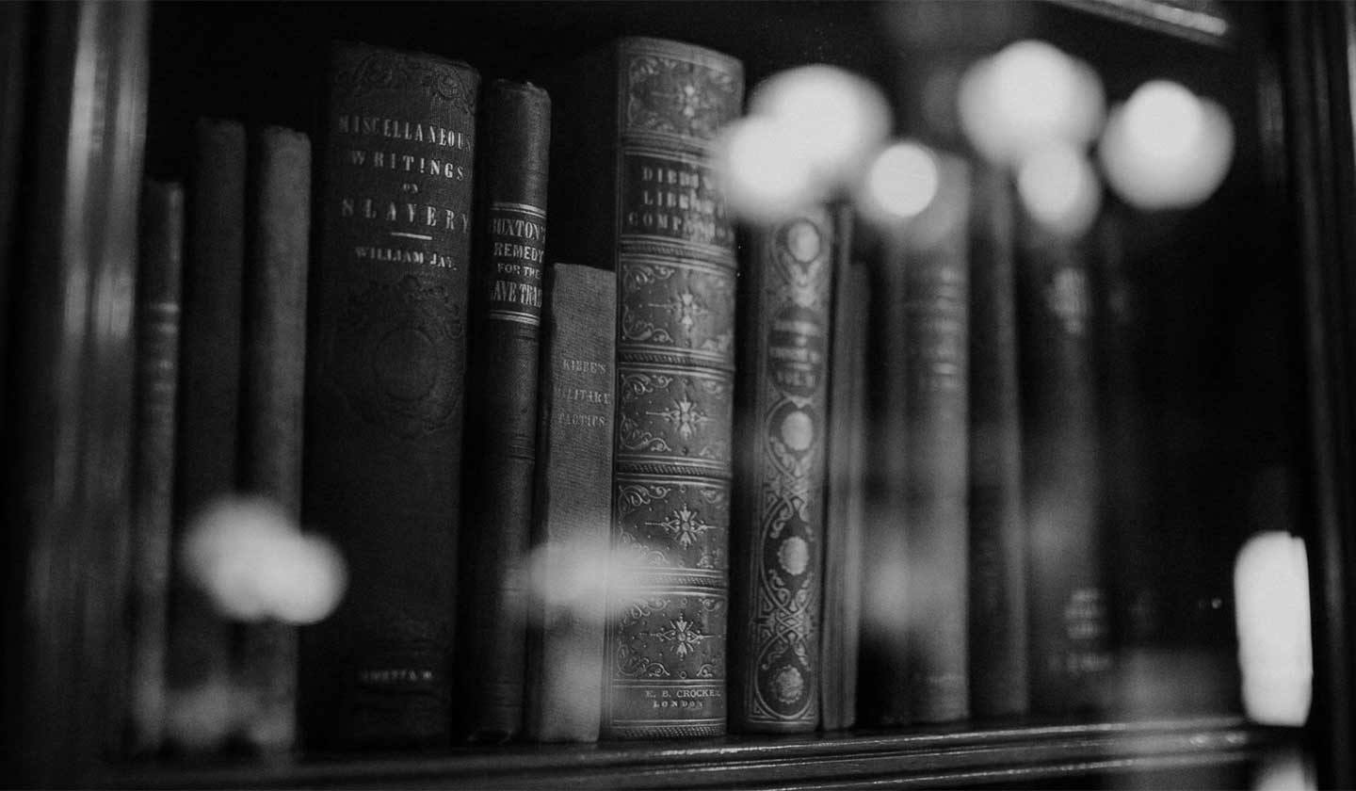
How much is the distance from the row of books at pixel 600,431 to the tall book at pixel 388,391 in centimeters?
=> 7.3 centimeters
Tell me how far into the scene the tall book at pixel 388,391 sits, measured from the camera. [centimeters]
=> 60.1 centimeters
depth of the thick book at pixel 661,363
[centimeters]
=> 65.2 centimeters
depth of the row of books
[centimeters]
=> 63.6 centimeters
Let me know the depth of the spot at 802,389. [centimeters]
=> 68.1 centimeters
